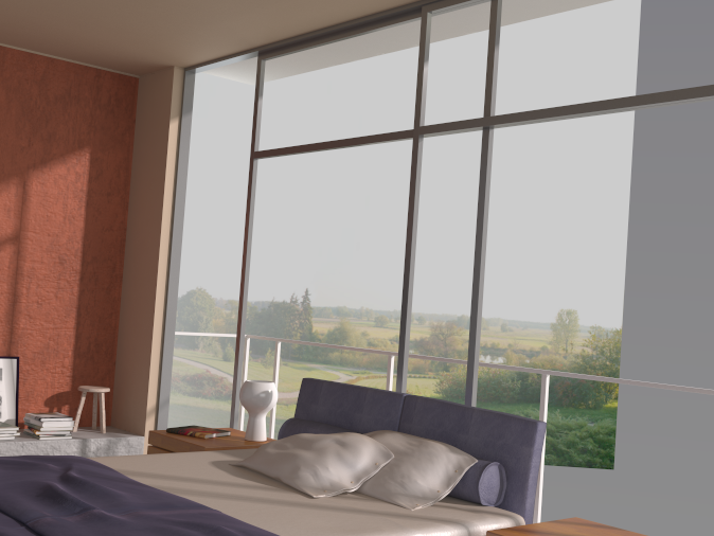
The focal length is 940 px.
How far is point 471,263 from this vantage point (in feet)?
79.8

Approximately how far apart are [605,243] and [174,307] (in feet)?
61.8

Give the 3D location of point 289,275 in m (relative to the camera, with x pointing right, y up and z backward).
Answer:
(-1.73, -0.20, -24.23)

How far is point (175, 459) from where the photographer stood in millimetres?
4612

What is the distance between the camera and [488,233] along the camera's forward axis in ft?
80.0

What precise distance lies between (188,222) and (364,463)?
20690mm

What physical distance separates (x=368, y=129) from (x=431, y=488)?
21.0m

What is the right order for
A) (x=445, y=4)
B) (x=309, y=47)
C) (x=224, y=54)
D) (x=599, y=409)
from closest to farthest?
(x=445, y=4)
(x=309, y=47)
(x=224, y=54)
(x=599, y=409)

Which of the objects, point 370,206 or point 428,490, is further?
point 370,206

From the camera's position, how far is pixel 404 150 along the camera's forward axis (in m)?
24.4

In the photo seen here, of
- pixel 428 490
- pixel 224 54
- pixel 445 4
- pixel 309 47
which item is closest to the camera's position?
pixel 428 490

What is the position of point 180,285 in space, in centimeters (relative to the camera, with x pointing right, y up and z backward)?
(-452, -45, -2417)

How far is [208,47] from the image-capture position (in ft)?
22.1

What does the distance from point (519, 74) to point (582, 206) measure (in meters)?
3.81

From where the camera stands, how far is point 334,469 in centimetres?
409

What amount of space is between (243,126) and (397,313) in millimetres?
6272

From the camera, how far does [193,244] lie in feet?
79.5

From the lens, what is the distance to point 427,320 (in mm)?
24253

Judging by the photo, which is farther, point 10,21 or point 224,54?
point 224,54

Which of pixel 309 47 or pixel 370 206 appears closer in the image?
pixel 309 47

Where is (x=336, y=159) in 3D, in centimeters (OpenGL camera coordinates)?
(-53, 282, -2438)

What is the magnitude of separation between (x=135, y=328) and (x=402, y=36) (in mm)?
3175

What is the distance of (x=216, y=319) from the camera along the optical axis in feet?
79.2
